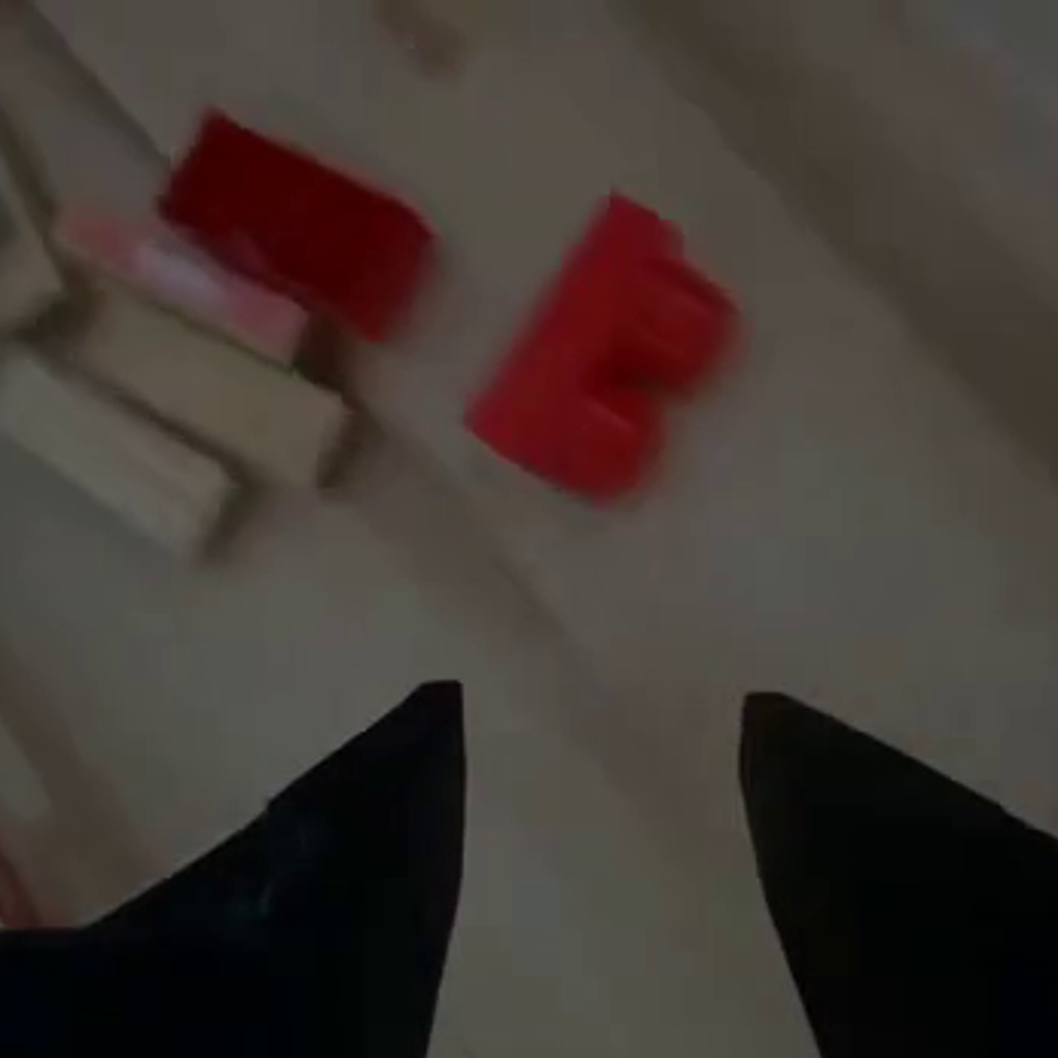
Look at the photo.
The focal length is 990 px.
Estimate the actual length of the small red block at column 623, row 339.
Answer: 60 millimeters
